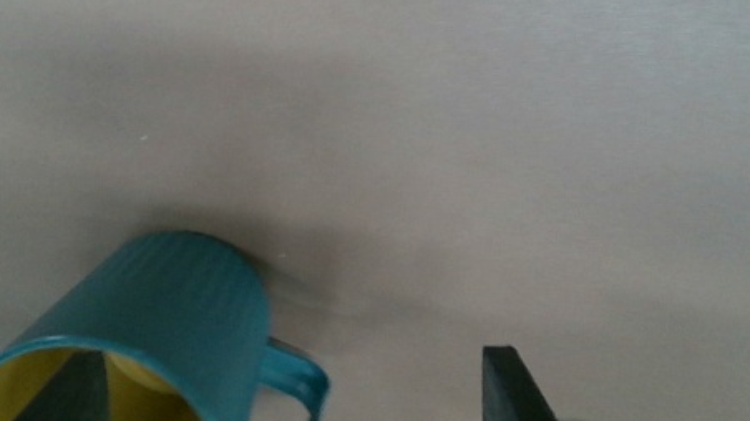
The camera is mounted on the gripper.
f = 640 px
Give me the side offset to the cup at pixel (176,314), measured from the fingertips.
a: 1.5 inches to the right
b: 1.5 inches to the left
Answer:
b
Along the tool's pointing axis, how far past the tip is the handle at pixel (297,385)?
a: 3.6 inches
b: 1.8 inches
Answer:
a
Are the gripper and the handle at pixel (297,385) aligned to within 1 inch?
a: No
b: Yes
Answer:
a
